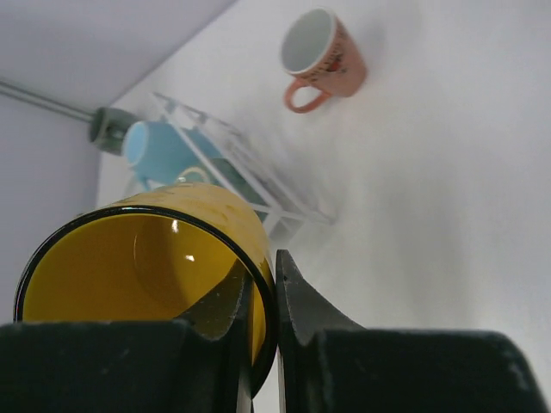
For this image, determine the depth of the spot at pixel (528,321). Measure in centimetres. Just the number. 25
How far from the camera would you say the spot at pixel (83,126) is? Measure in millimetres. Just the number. 903
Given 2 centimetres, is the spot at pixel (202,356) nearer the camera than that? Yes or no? no
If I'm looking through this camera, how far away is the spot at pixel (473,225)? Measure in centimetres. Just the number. 29
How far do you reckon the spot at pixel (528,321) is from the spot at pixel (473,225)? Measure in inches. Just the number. 3
